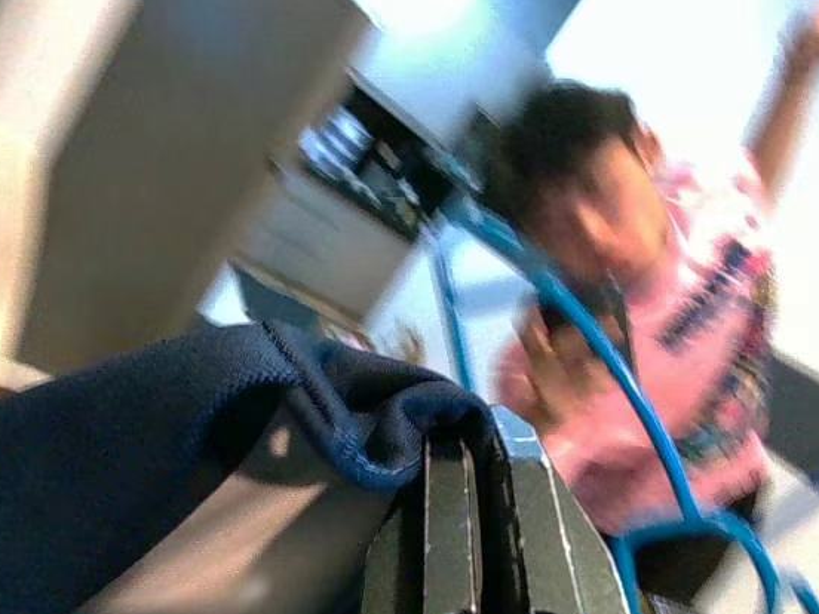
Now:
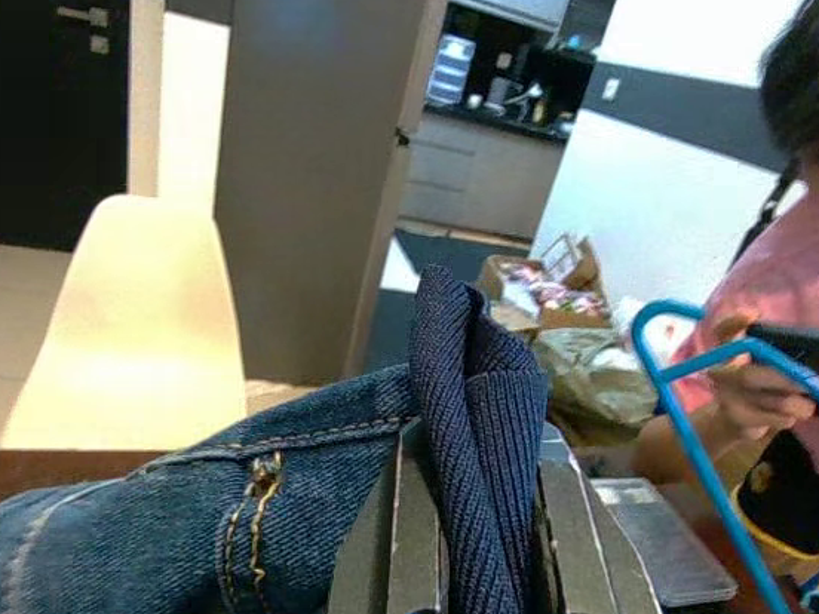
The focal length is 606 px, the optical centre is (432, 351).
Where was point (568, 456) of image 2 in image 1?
on the gripper
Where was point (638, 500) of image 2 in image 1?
hidden
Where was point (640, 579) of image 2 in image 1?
on the gripper
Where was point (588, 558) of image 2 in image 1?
on the gripper
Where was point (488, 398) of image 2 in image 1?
on the gripper
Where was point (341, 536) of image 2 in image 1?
on the gripper
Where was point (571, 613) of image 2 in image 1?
on the gripper
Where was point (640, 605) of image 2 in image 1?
on the gripper
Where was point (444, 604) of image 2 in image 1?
on the gripper
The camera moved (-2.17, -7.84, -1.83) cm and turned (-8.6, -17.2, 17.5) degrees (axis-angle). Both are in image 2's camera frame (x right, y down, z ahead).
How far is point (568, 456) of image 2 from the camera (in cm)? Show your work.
Match in image 1: it moves with the camera, so can't triangulate
Depth by eye ~ 8.3 cm
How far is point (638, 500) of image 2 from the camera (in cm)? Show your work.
Match in image 1: hidden, so can't triangulate
Depth by eye ~ 63.2 cm
